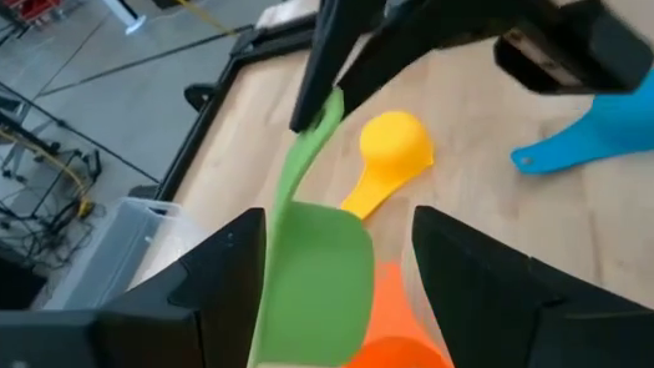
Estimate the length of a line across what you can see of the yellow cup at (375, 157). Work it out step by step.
Actual span ≈ 6.3 cm
Opposite edges: (360, 138), (399, 188)
Apparent span = sqrt((399 - 360)^2 + (188 - 138)^2) = 63 px
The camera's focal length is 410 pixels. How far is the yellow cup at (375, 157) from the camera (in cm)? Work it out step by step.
Distance from the camera = focal length * actual span / apparent span = 410 * 6.3 / 63 = 41.0 cm
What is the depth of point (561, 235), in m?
0.303
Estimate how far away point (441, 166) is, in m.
0.394
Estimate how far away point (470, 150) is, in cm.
38.9
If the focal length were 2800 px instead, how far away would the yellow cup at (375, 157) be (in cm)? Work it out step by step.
Distance from the camera = focal length * actual span / apparent span = 2800 * 6.3 / 63 = 280.0 cm
